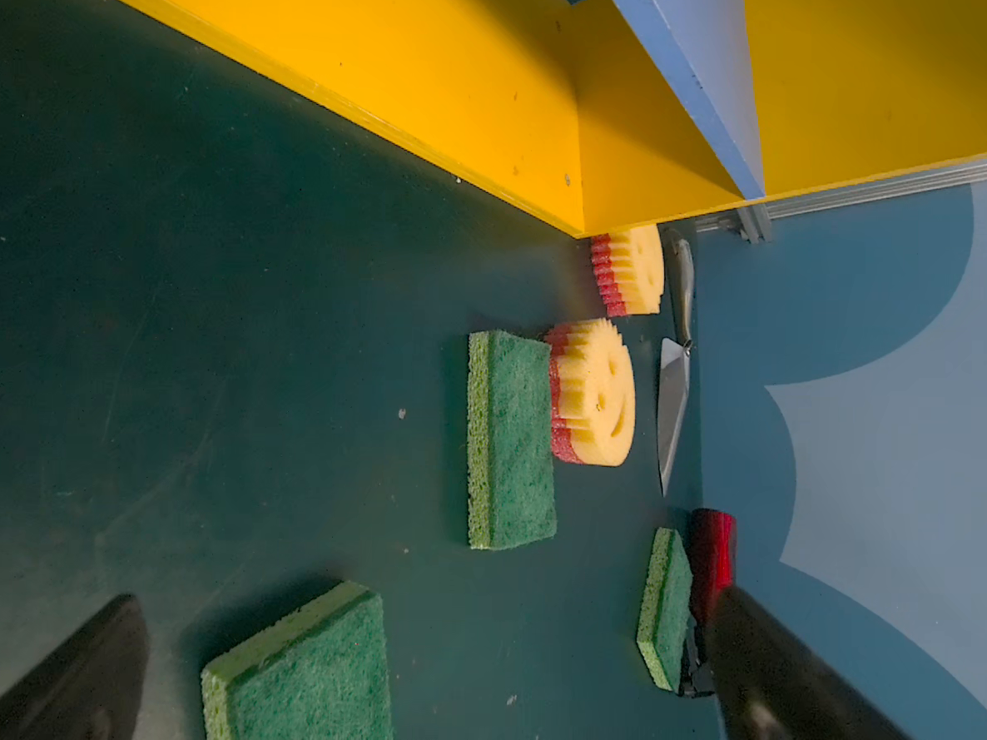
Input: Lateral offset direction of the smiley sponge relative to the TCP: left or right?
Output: With the gripper as reference, the smiley sponge sits to the right.
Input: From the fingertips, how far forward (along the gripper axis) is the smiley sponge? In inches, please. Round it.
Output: Along the tool axis, the smiley sponge sits beyond the tool tip by 10 inches.
